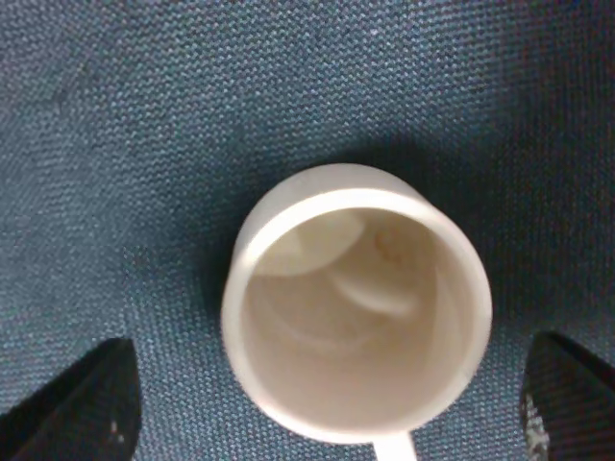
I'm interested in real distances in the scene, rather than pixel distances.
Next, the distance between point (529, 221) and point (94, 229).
Around 114 millimeters.
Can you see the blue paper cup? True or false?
false
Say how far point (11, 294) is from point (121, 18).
Best guess: 76 millimeters.
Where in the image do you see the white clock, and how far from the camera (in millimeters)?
I can't see the white clock here.
